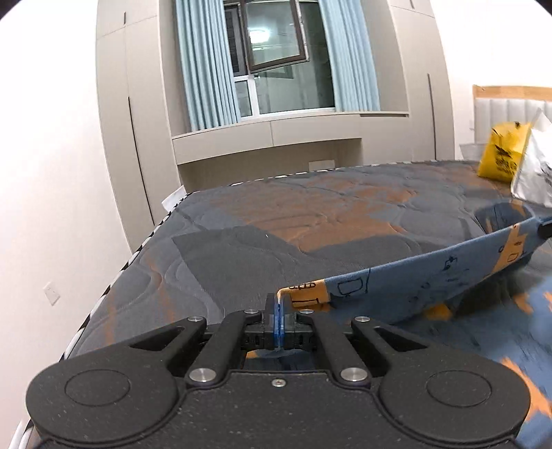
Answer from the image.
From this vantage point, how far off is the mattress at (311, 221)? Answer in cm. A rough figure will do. 66
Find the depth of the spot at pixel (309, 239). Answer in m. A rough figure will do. 0.55
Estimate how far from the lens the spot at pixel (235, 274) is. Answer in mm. 450
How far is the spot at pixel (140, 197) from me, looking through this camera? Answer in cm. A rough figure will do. 171
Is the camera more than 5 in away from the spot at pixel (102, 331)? yes
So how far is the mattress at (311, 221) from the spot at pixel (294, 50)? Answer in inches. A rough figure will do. 90
